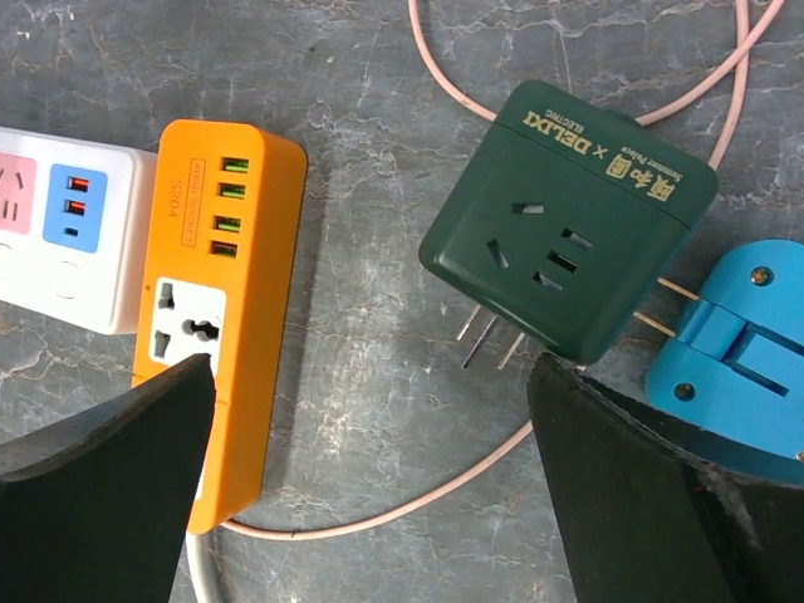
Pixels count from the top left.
Question: Suppose the green adapter is dragged straight away from the orange power strip. Which way does it move in the camera's view, left or right?
a. right
b. left
Answer: a

Question: If x-coordinates increased from the right edge toward the left edge, would the green adapter have a lower x-coordinate than the orange power strip?
a. yes
b. no
Answer: a

Question: Does the orange power strip fail to be farther from the lens than the green adapter?
a. no
b. yes
Answer: a

